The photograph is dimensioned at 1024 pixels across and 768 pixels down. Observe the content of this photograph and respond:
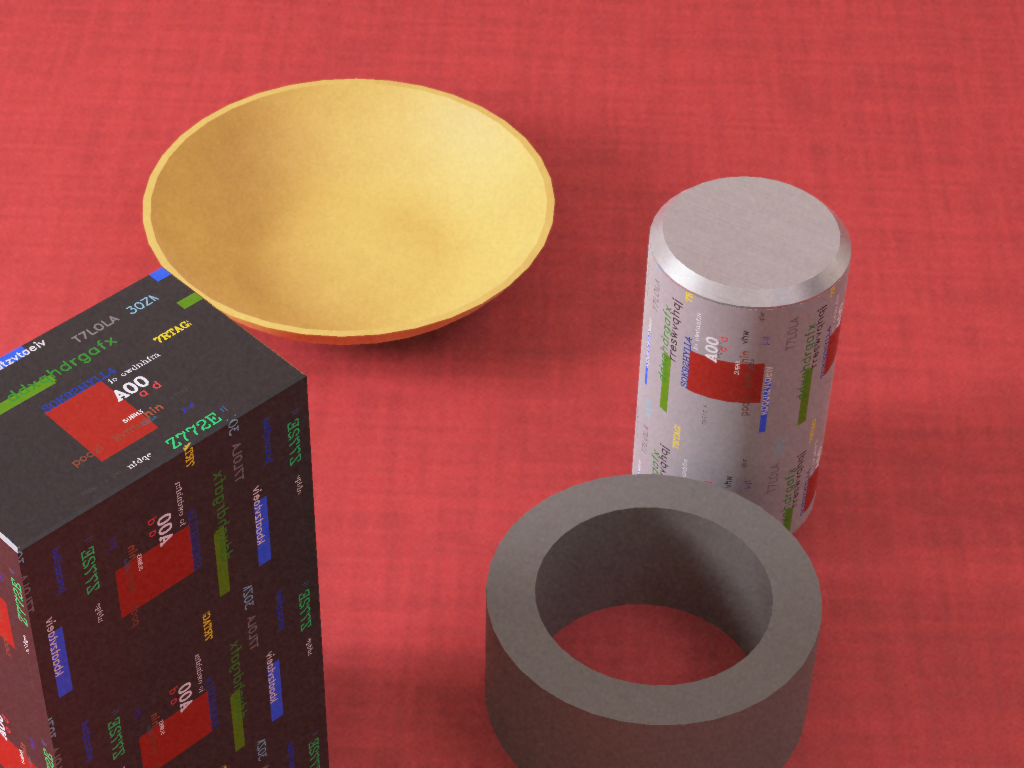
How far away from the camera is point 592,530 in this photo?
78.0cm

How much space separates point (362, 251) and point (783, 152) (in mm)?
190

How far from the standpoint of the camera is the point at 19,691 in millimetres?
642

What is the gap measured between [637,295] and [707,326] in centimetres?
17.5

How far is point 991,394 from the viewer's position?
0.893 m

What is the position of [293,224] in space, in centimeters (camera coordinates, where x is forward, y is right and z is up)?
(95.3, -8.8, 6.4)

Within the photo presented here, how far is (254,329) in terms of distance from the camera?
0.913 meters

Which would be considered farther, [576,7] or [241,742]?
[576,7]

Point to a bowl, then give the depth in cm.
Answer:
[349, 210], 96.1 cm

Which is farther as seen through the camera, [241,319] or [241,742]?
[241,319]

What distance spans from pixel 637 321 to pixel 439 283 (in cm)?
7.9

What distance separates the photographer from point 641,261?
94.7 centimetres

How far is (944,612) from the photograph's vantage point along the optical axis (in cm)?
81.2

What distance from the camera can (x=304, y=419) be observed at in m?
0.650

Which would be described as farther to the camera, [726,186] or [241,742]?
[726,186]

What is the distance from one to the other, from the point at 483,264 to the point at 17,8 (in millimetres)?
283

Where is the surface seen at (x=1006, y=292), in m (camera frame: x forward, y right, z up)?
(0.936, 0.196, 0.036)

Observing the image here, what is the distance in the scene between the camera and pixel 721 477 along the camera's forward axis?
800 mm
